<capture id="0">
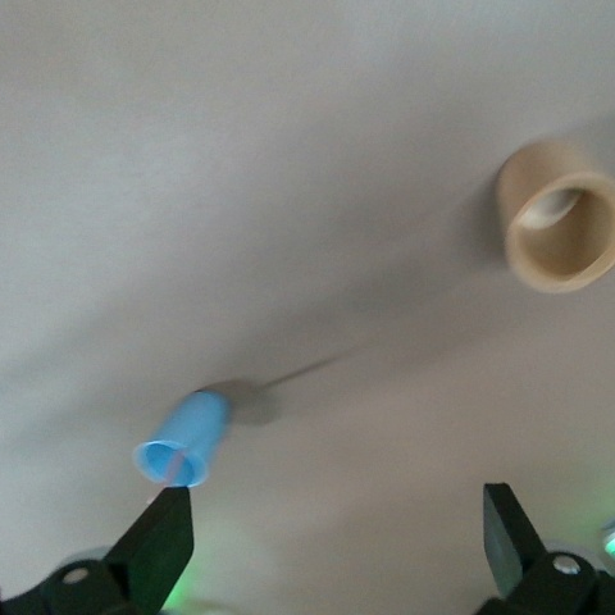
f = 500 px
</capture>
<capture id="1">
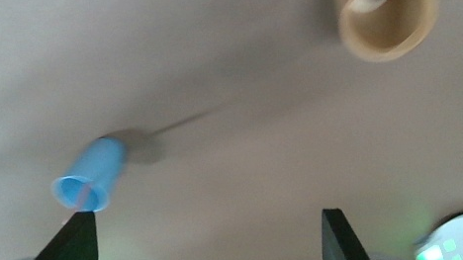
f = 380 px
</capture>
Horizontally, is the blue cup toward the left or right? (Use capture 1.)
Left.

